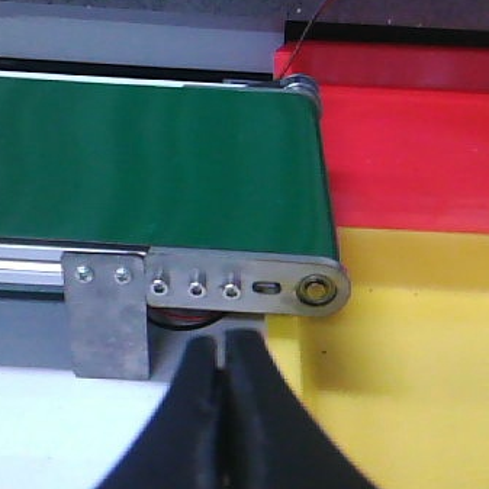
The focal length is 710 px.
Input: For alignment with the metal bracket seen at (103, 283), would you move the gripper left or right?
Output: left
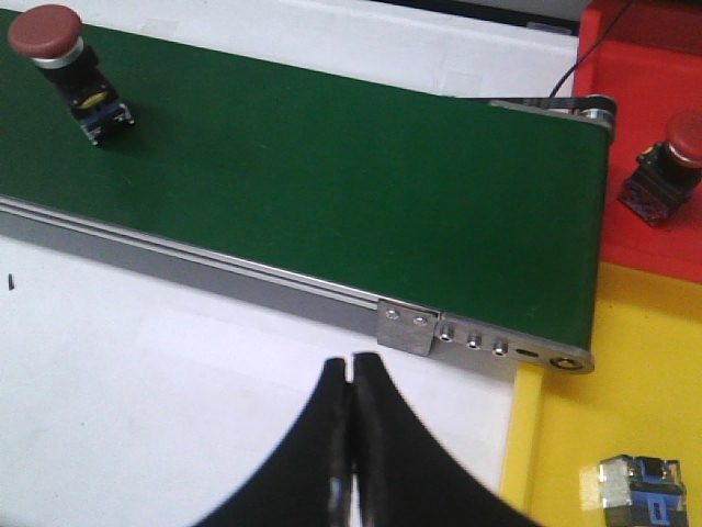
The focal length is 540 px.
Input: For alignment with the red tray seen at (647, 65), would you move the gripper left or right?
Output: right
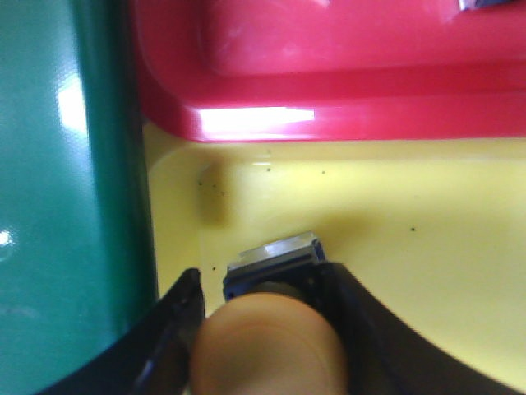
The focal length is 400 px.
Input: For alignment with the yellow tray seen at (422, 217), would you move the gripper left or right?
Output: right
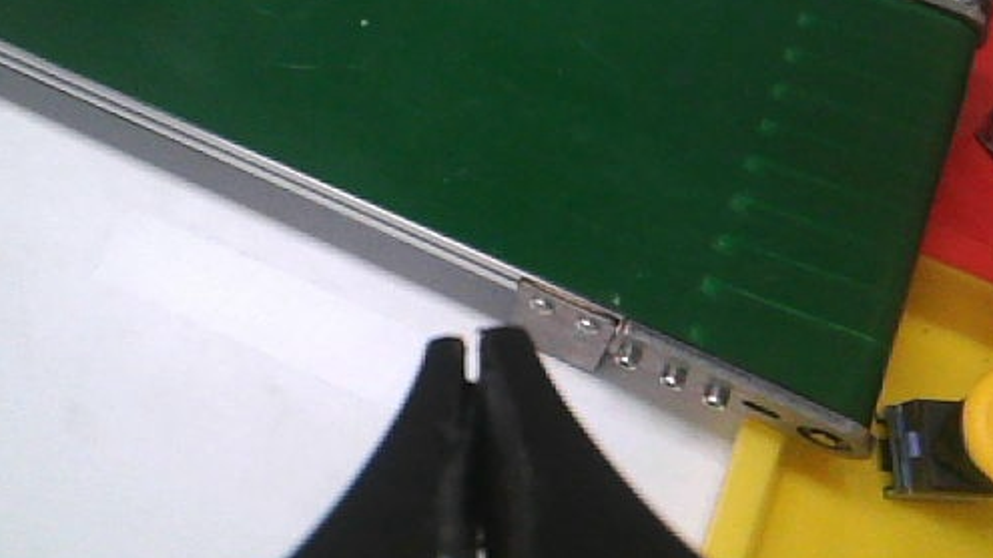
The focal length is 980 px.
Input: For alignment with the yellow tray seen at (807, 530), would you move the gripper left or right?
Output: right
